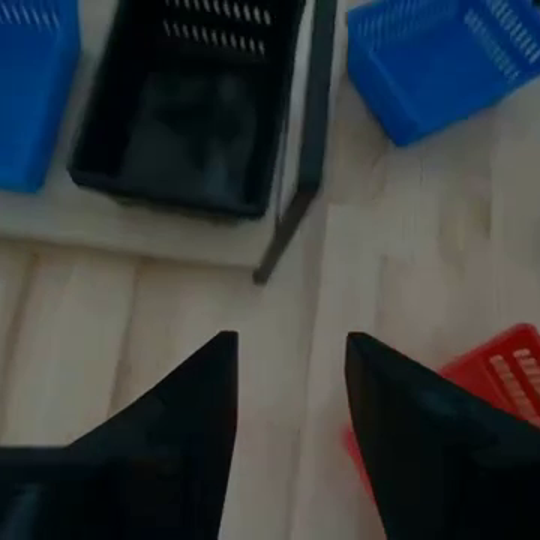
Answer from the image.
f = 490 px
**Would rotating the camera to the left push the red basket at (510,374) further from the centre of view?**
yes

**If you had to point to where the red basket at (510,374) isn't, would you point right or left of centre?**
left

